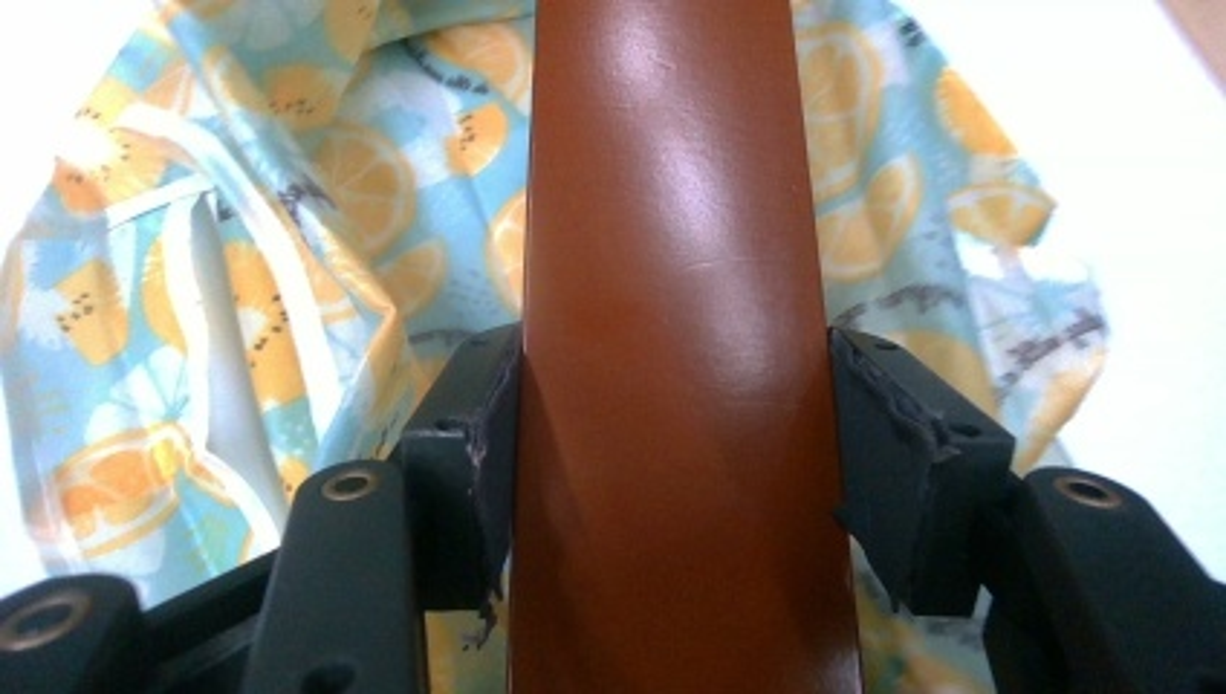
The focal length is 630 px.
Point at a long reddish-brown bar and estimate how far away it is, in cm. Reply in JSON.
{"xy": [683, 576], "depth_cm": 7.7}
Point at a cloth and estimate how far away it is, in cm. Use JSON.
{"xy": [267, 250], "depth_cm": 16.4}
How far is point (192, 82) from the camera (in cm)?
17.0
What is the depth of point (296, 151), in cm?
12.5
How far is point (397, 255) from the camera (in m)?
0.19
